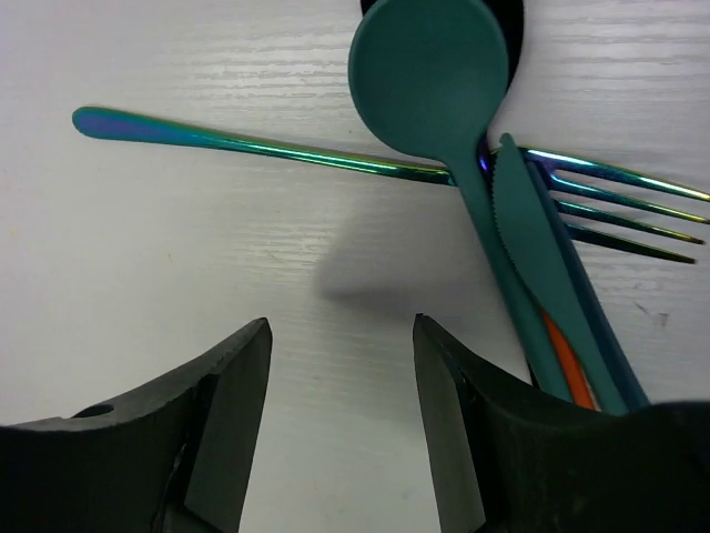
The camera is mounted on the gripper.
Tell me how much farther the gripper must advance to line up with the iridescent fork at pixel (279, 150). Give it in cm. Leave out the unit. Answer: 4.6
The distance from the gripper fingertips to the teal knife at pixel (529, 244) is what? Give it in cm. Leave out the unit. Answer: 6.5
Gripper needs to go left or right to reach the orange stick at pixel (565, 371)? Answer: right
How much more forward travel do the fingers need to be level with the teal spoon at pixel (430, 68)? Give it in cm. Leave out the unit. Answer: 3.3
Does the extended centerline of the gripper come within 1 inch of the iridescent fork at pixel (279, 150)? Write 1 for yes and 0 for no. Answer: 0
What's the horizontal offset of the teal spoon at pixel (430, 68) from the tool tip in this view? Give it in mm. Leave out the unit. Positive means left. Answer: -25
